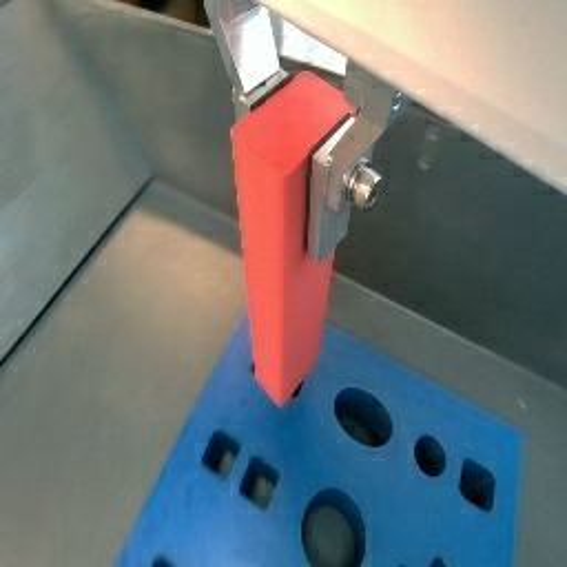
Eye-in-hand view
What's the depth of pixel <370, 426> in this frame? ~0.291 m
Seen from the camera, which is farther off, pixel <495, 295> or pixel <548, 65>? pixel <495, 295>
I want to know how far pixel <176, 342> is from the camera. ~0.353 m
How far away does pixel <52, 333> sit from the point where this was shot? ~0.361 m
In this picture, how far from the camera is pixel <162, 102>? ~0.393 m
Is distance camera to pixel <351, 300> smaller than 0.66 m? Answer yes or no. yes
